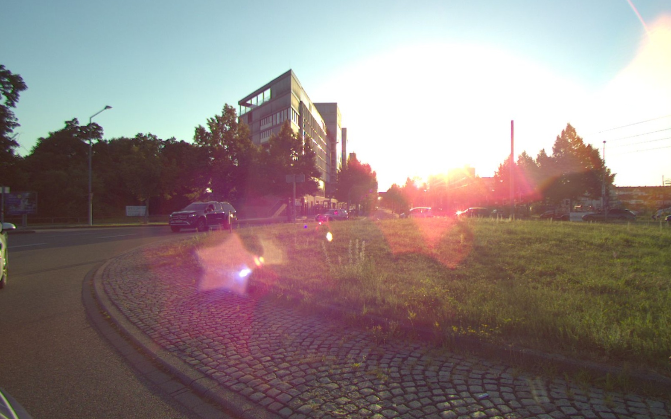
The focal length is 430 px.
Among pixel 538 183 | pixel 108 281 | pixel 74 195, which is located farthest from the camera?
pixel 538 183

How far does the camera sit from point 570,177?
63255 mm

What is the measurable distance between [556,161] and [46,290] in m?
71.7

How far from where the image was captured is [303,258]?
381 inches

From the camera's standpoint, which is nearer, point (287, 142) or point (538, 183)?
point (287, 142)

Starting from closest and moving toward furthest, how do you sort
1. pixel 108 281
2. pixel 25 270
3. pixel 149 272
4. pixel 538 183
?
pixel 108 281 < pixel 149 272 < pixel 25 270 < pixel 538 183

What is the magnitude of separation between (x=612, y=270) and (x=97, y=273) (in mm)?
9946

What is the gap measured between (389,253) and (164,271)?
4975mm

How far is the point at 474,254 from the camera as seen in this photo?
9708 millimetres

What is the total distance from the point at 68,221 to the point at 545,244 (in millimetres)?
46587

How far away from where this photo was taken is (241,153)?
167 ft

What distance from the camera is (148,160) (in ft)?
138

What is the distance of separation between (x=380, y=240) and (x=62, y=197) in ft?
163

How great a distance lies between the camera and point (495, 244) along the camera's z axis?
38.1 feet

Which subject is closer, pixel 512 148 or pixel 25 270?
pixel 25 270

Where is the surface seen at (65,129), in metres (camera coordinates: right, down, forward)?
(-43.05, -12.46, 69.04)

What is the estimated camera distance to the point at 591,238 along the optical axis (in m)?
12.3

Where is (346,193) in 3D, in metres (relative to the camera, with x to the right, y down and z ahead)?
(2.17, -2.84, 78.65)

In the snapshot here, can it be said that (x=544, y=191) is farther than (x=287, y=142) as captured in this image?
Yes

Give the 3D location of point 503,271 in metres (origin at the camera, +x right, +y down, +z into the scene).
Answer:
(2.93, 1.05, 7.39)

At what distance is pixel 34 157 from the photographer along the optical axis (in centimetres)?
5847

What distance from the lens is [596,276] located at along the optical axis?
632 centimetres

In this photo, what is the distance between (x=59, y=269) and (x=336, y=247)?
675 centimetres
